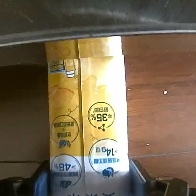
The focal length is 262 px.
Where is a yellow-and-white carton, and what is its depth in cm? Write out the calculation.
Location: (86, 123)
Edge pixels: (49, 141), (127, 137)
Size in the image = sqrt((127 - 49)^2 + (141 - 137)^2) = 78 px
Actual size ≈ 3.9 cm
Depth = focal length * actual size / size in the image = 262 * 3.9 / 78 = 13.1 cm
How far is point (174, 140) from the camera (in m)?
0.184
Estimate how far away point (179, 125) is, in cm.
18.4
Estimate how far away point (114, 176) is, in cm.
12.2
